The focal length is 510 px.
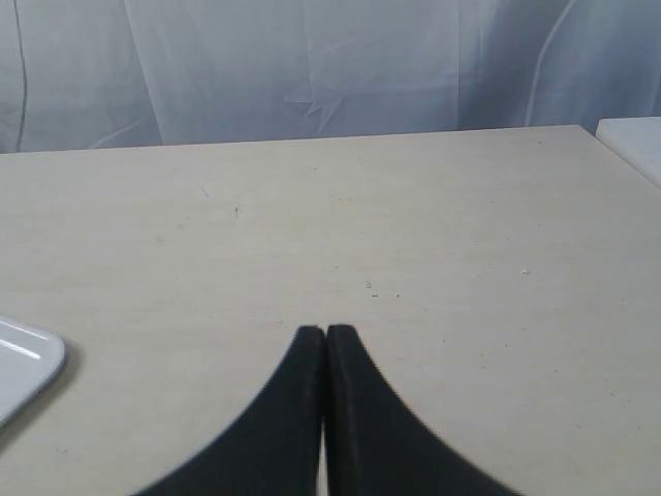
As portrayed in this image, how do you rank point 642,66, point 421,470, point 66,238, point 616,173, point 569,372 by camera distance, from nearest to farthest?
1. point 421,470
2. point 569,372
3. point 66,238
4. point 616,173
5. point 642,66

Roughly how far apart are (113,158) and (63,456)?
427 mm

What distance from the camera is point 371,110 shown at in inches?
30.15

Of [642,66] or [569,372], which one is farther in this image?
[642,66]

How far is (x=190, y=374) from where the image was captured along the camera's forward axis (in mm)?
344

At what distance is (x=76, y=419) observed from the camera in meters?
0.318

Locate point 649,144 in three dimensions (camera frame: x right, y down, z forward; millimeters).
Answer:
(360, -91, 577)

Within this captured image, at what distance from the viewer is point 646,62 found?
0.720 m

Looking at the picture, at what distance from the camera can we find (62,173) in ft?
2.023

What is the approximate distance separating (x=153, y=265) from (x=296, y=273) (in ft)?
0.424

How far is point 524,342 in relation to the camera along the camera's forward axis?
1.165ft

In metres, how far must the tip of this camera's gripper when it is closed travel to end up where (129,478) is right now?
0.224

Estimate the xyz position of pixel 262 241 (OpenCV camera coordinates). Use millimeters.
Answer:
(-62, 15, 474)

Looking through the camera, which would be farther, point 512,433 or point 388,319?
point 388,319

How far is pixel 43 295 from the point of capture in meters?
0.423

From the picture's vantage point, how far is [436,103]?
2.484 ft

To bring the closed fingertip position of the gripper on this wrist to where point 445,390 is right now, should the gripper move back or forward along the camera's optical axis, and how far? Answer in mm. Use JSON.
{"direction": "forward", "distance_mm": 205}

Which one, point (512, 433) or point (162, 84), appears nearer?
point (512, 433)

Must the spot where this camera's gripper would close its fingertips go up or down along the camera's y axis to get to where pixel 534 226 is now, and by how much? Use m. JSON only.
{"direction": "up", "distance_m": 0.031}

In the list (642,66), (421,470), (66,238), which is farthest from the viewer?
(642,66)

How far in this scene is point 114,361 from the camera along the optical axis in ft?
1.174

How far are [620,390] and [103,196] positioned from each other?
0.510m

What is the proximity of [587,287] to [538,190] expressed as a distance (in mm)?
156

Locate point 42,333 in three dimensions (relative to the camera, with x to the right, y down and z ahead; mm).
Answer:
(-208, 78, 374)

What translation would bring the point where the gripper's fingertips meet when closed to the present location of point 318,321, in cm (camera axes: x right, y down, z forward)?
(-0.7, 4.0, 26.0)

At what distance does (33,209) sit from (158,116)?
0.292 metres

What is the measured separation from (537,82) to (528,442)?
0.584 metres
